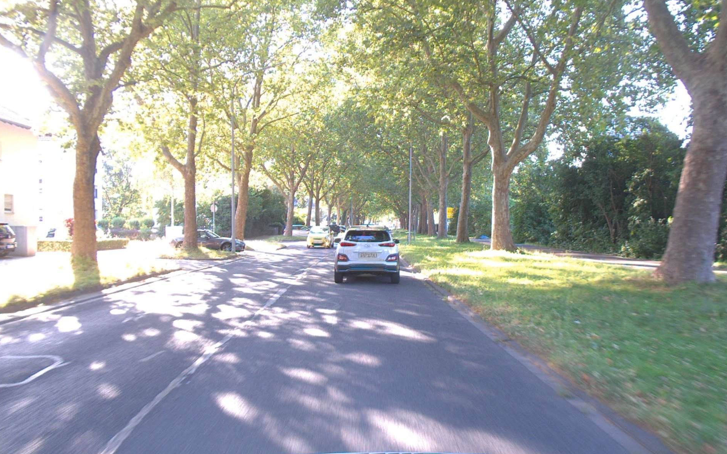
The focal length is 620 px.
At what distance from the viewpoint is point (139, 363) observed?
6951 millimetres

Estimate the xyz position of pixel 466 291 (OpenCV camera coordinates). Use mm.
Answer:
(2238, 1328, 13453)

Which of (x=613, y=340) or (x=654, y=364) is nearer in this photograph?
(x=654, y=364)

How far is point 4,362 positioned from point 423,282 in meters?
11.9

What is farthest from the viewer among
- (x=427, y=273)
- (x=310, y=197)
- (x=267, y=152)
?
(x=310, y=197)

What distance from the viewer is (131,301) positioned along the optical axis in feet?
40.4

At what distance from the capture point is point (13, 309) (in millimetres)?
10860

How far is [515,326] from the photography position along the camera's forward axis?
29.2 feet

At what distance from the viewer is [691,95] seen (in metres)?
11.4

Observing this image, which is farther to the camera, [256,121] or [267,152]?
[267,152]

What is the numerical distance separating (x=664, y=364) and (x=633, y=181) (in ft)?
77.1

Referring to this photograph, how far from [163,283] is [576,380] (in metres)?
12.8

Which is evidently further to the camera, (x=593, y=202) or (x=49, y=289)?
(x=593, y=202)

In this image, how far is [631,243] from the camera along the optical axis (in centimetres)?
2523

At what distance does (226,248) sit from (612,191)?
64.8 ft

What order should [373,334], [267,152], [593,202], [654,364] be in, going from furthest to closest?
1. [267,152]
2. [593,202]
3. [373,334]
4. [654,364]

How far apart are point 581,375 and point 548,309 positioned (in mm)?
4118

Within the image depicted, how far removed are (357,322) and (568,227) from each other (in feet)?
98.7

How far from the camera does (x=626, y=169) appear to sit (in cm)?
3003

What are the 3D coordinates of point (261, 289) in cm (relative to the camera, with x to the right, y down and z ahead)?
(-246, 144, 1500)

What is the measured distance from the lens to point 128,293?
13.9 meters

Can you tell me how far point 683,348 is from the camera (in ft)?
21.4

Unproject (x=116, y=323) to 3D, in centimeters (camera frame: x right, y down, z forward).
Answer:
(-385, 143, 970)
